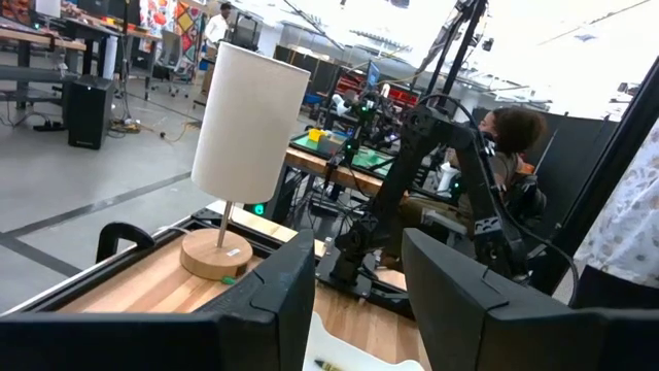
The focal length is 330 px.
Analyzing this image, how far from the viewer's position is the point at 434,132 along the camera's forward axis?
0.566 metres

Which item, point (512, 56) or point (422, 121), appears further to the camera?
point (512, 56)

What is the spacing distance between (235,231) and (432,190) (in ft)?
4.938

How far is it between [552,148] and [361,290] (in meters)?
3.843

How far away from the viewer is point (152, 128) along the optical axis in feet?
13.825

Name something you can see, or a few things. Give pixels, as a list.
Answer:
- person (511,134)

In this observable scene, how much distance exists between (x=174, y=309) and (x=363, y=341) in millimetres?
331

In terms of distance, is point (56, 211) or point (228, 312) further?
point (56, 211)

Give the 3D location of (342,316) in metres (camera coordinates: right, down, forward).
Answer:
(0.021, 0.251, 0.651)

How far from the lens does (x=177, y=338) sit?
0.116 feet

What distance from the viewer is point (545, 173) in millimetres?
3628

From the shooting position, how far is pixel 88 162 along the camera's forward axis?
2.811 m

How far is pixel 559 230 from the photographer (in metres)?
0.617

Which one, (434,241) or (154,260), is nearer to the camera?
(434,241)

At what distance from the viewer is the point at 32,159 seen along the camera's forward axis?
2577mm

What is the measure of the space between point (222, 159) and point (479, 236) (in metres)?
0.431

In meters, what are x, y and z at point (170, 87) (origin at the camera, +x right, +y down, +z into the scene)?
(-2.840, -1.780, 5.842)

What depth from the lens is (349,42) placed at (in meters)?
5.195
